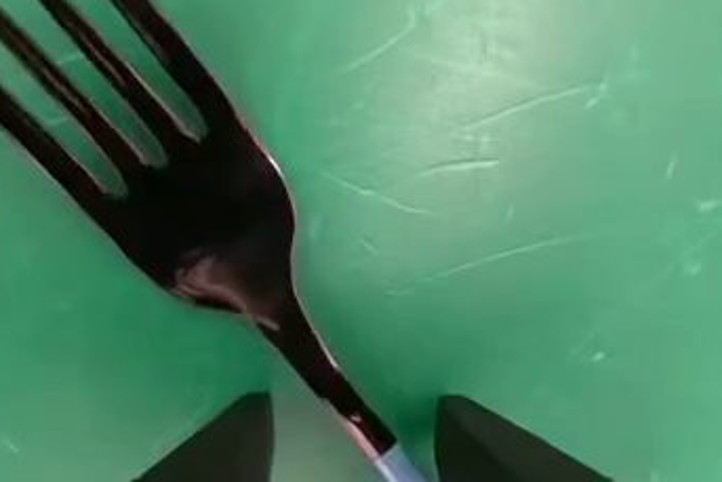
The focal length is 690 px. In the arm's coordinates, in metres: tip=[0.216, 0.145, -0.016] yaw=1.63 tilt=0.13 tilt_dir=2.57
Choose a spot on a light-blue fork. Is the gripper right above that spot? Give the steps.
Light-blue fork: at (219, 243)
Spot straight below the gripper: (362, 425)
Offset right in the picture ≈ -0.021 m
Offset up in the picture ≈ 0.032 m
Picture right, in the arm's axes = (cos(yaw), sin(yaw)) = (cos(1.63), sin(1.63)) = (-0.059, 0.998)
Picture up, in the arm's axes = (-sin(yaw), cos(yaw)) = (-0.998, -0.059)
Move = offset right · picture right + offset up · picture up = -0.021 · (-0.059, 0.998) + 0.032 · (-0.998, -0.059) = (-0.031, -0.023) m
New position = tip + move = (0.216, 0.145) + (-0.031, -0.023) = (0.185, 0.122) m
Distance to move = √((-0.031)² + (-0.023)²) = 0.039 m
Lined up (within 0.02 m)? 0.039 ≥ 0.02, so no
